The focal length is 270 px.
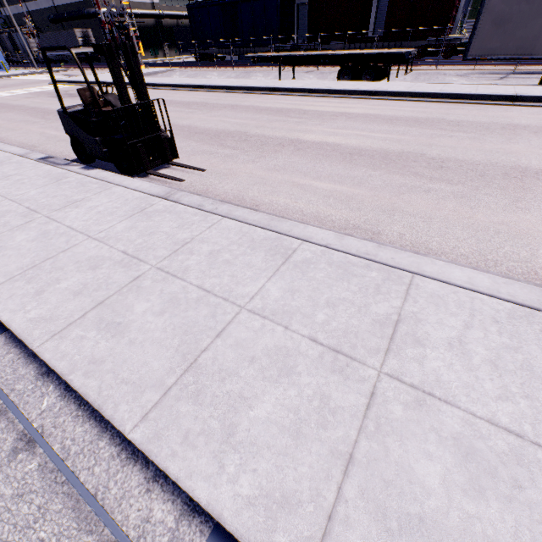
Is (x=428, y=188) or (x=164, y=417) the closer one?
(x=164, y=417)

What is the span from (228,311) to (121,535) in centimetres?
153

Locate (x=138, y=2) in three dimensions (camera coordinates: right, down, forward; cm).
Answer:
(-2179, -4408, 4456)

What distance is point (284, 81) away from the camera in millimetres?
15492

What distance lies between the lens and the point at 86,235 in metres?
3.62

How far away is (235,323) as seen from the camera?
2.39 m

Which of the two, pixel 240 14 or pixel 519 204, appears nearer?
pixel 519 204

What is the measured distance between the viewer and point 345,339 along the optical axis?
2.21 m

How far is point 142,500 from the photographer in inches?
62.9

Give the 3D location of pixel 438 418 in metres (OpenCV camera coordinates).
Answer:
(1.07, 0.94, 1.73)

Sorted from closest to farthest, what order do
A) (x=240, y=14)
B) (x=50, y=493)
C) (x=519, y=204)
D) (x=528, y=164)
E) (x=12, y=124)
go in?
(x=50, y=493) → (x=519, y=204) → (x=528, y=164) → (x=12, y=124) → (x=240, y=14)

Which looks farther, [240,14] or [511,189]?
[240,14]

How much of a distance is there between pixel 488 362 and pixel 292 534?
5.78 ft

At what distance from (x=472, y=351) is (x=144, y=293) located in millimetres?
2920

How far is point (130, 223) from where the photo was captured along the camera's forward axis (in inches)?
151

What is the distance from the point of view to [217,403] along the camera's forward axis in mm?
1865

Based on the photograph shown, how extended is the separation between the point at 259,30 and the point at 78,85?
1685cm

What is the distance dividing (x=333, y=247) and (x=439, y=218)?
82.7 inches

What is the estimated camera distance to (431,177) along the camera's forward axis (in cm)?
521

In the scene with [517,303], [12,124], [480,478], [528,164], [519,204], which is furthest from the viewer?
[12,124]

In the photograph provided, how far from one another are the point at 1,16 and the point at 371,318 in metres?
95.2

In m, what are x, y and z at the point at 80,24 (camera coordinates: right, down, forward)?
(-30.50, -39.60, 43.47)

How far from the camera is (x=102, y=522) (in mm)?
1456
